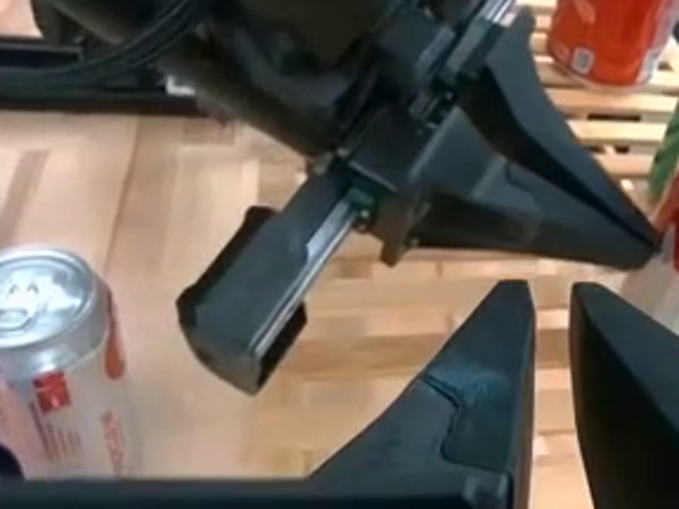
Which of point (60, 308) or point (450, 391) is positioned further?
point (60, 308)

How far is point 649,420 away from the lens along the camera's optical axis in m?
0.068

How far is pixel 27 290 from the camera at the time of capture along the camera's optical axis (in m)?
0.347

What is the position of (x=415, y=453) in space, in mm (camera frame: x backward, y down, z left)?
(-63, 16, -6)

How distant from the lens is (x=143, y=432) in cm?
44.2

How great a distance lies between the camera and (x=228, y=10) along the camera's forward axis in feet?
0.685

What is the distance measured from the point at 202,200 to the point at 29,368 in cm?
25.0

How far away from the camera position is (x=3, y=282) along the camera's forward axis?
34.9 cm

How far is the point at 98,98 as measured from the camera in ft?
2.046

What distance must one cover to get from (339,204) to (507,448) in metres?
0.151

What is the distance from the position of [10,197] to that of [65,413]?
9.88 inches

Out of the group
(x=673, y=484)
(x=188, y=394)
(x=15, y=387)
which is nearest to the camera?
(x=673, y=484)

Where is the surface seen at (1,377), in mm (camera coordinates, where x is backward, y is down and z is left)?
(-333, 46, 127)

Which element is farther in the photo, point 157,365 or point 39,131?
point 39,131

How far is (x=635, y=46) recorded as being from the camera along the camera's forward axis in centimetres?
37.7

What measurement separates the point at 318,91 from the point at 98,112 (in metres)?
0.463

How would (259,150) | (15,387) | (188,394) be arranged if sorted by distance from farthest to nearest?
1. (259,150)
2. (188,394)
3. (15,387)

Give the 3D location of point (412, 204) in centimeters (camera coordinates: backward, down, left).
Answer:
(-20.3, -1.3, -2.0)

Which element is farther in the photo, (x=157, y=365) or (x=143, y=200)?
(x=143, y=200)

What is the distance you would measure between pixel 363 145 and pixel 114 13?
0.083 metres

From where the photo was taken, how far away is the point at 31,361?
1.092ft

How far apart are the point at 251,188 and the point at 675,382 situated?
1.705ft

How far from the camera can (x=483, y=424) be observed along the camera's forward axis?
67mm
